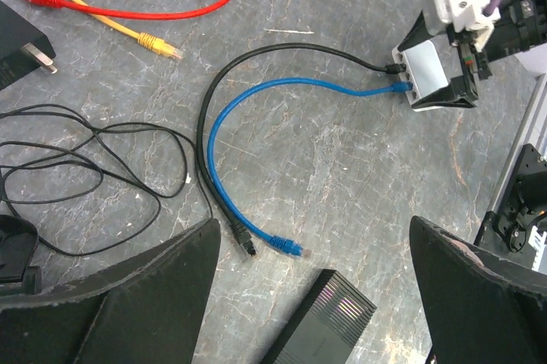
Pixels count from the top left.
Query: i need the depth for the plug at pixel (x=22, y=52)
Answer in mm. Just the number.
Result: 263
Query: Estimate how far the plug at pixel (x=22, y=52) sits to the left or right of the gripper tips. Answer in mm. Just the number. Count left as positive.
Result: +235
